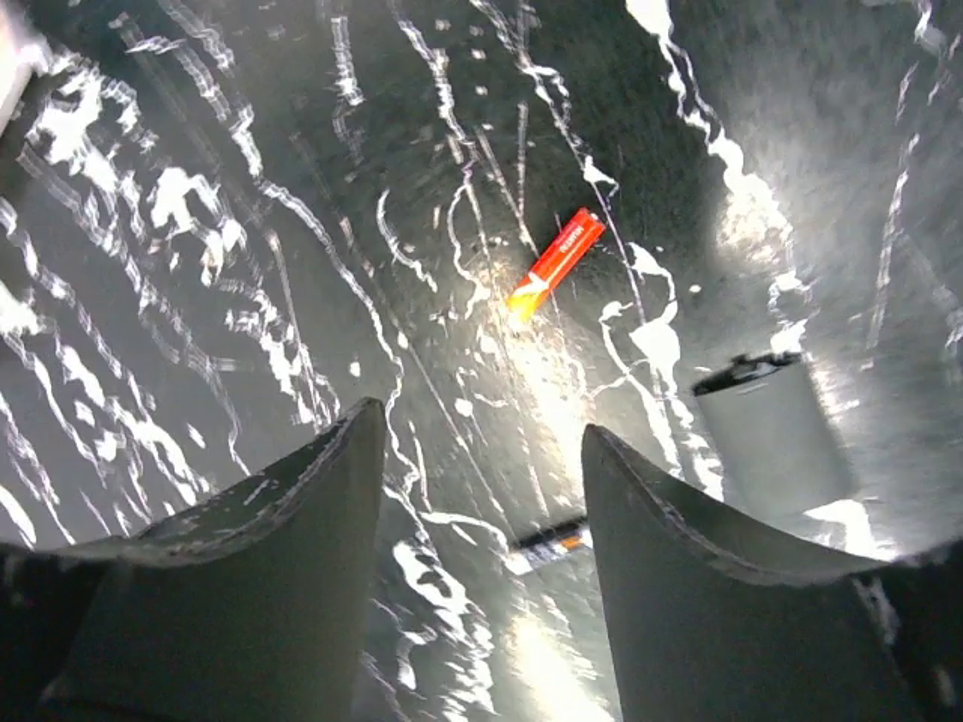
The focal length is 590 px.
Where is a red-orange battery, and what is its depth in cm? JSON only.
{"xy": [583, 229], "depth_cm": 19.1}
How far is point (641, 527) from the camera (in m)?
0.094
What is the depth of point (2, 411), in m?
0.320
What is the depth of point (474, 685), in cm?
30.3
